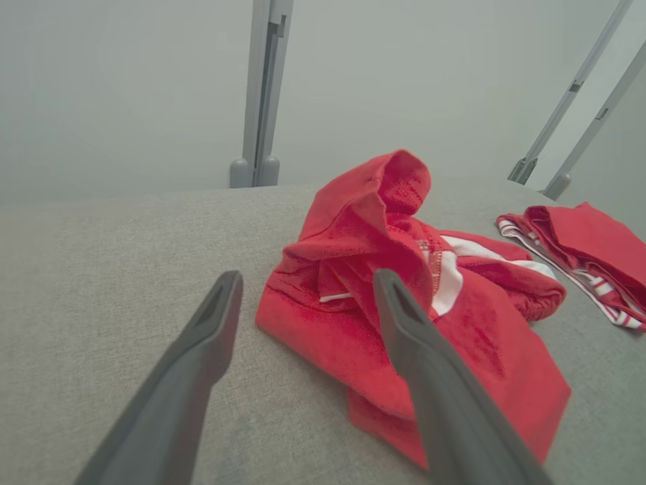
1. depth of pixel (569,288)
In centimeters, please.
33.5 centimetres
2. From where this photo was taken, how far away is pixel (187,108) in centimeters?
58.6 centimetres
3. depth from camera for pixel (443,29)
In centimeters, please.
72.6 centimetres
4. Pixel (193,446): less than 3 centimetres from camera?
No
5. How far does pixel (219,261) lie from the point of view of this shot in centimeters?
25.8 centimetres
6. how far pixel (569,288) from pixel (193,446)
In centimeters, please.
38.1 centimetres
7. Which is at a greater distance from the camera, pixel (517,110) or pixel (359,287)?
Pixel (517,110)
